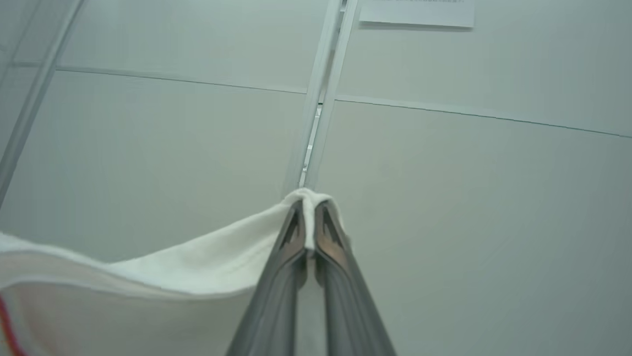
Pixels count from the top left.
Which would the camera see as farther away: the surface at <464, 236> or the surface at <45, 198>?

surface at <45, 198>

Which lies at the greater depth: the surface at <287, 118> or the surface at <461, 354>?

surface at <287, 118>

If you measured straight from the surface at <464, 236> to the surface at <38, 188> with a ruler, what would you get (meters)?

1.087

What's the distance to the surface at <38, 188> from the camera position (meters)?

0.692

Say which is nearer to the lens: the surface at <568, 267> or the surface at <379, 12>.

surface at <568, 267>

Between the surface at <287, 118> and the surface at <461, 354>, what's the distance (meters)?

0.603

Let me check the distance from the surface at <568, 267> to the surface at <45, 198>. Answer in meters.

1.239

